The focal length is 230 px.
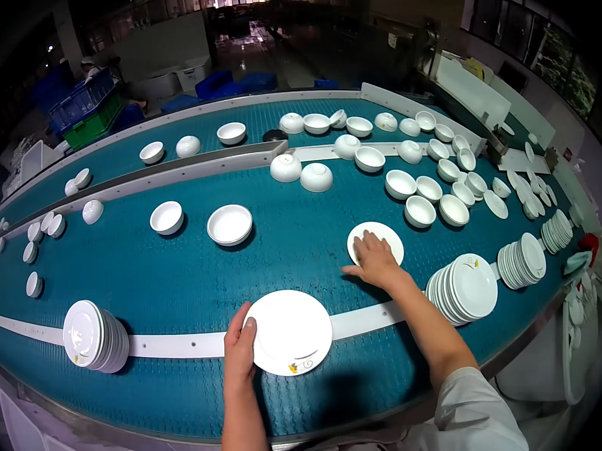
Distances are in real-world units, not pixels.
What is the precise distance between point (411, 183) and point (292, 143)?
43.0cm

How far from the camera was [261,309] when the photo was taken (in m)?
0.381

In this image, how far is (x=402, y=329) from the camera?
467 mm

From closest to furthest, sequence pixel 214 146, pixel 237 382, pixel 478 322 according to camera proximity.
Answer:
pixel 237 382 → pixel 478 322 → pixel 214 146

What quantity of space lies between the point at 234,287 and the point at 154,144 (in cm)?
63.1

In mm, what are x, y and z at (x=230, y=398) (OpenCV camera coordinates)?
(-107, 275, 282)

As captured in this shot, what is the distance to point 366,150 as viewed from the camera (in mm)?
730

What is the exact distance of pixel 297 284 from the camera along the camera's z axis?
1.719ft

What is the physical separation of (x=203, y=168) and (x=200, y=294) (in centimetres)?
41.3

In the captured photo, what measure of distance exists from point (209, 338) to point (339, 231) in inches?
16.39

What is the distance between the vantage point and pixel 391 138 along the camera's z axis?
856mm

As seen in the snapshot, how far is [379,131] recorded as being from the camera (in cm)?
87.0

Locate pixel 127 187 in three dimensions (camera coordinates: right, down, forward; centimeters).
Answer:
(-61.6, -14.6, 65.5)

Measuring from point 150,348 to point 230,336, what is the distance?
26.2cm

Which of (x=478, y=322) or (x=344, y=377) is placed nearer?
(x=344, y=377)

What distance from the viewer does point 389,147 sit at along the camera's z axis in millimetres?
820

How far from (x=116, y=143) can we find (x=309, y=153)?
37.57 inches

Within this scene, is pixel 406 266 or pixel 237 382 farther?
pixel 406 266

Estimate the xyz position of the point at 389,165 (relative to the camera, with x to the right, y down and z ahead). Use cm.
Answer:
(31.9, -21.8, 77.9)

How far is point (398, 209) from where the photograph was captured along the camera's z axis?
2.188 ft

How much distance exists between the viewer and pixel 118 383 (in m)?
0.328

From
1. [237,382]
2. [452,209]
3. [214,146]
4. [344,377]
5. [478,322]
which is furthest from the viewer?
[214,146]

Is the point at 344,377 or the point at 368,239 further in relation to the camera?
the point at 368,239
